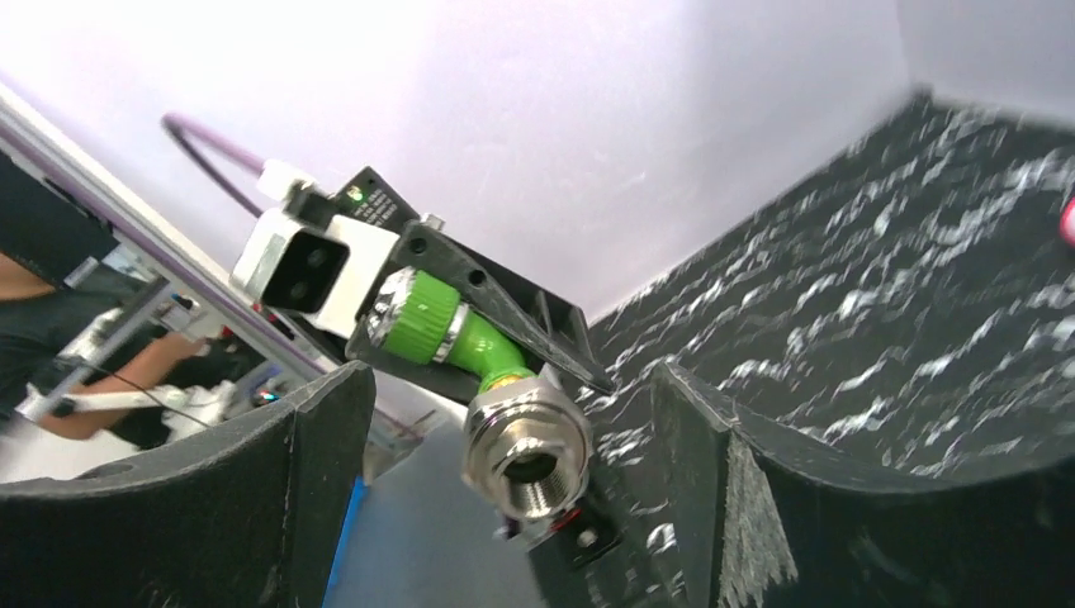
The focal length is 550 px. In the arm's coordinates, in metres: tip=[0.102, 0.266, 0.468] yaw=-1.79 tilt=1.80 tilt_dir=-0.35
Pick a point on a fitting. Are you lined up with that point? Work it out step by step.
Fitting: at (527, 431)
Where the gripper would land if lowered vertically: (550, 425)
Error right in the image ≈ -0.006 m
Error up in the image ≈ -0.002 m
Image right, in the arm's axes = (cos(yaw), sin(yaw)) = (cos(-1.79), sin(-1.79)) = (-0.217, -0.976)
Image up, in the arm's axes = (-sin(yaw), cos(yaw)) = (0.976, -0.217)
Move = error right * image right + error up * image up = -0.006 * (-0.217, -0.976) + (-0.002) * (0.976, -0.217) = (-0.001, 0.006) m
New position = tip + move = (0.102, 0.266) + (-0.001, 0.006) = (0.101, 0.272) m
Length of the move = sqrt((-0.001)^2 + 0.006^2) = 0.006 m
Lined up (within 0.02 m)? 0.006 < 0.02, so yes
